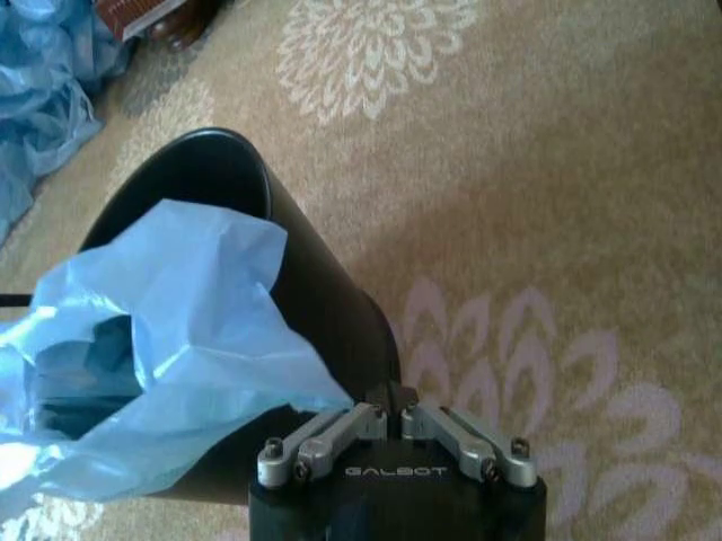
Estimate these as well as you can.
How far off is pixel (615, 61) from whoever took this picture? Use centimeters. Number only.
47.0
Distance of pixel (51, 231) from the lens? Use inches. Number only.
37.0
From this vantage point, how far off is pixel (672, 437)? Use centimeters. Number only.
32.9
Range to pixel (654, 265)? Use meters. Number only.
0.379
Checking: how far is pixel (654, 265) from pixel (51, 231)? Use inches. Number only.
49.0
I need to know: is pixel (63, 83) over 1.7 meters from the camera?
No.
